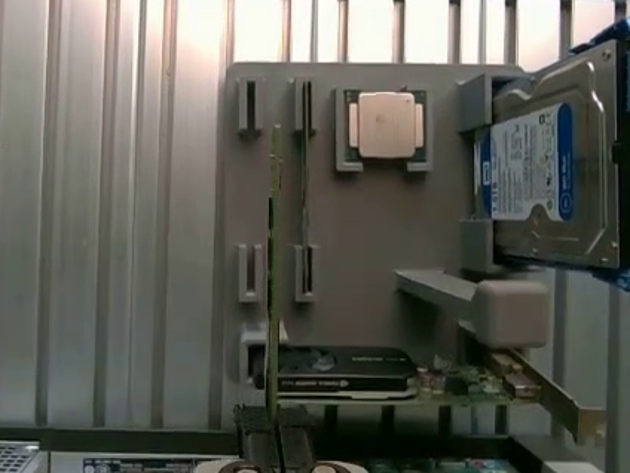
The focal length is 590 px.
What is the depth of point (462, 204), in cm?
39.9
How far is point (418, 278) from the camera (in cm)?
36.7
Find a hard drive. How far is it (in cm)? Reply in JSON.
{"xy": [550, 176], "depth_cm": 30.0}
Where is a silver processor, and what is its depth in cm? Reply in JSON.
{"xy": [387, 125], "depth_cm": 38.4}
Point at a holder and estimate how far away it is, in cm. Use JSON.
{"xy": [422, 231], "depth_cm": 39.8}
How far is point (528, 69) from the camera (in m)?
0.409
